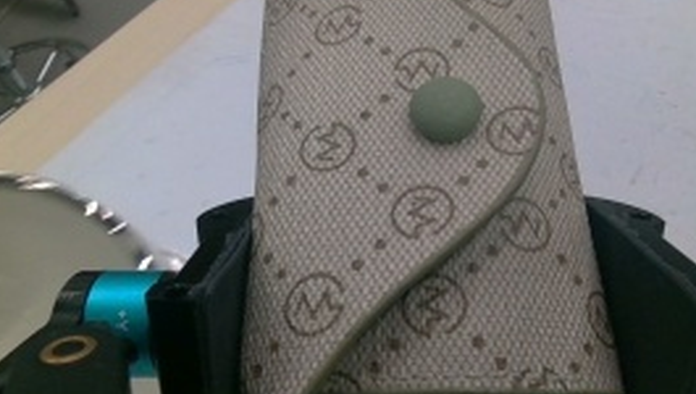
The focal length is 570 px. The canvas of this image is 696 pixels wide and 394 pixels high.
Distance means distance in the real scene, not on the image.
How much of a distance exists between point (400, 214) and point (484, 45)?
0.032 m

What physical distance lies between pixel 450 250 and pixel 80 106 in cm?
33.7

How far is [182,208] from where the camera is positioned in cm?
28.6

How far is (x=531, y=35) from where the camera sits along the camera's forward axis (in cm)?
9.6

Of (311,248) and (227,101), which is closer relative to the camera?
(311,248)

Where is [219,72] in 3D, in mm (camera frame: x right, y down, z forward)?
(-76, -74, 349)

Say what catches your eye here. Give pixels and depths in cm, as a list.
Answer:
- grey patterned key pouch (413, 169): 7.8 cm

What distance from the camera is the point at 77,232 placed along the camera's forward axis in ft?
0.562

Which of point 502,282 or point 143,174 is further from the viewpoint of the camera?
point 143,174

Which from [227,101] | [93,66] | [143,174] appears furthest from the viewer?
[93,66]

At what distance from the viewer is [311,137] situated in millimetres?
84

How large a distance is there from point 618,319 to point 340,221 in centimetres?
4.4

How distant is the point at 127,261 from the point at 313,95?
0.098 meters

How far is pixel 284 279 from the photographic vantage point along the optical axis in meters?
0.078

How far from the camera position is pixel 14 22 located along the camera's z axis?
145.0 centimetres

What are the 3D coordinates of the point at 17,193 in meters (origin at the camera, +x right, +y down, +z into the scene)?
(-0.095, -0.001, 0.167)

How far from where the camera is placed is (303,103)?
8.7cm

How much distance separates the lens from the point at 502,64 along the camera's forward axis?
0.284 feet
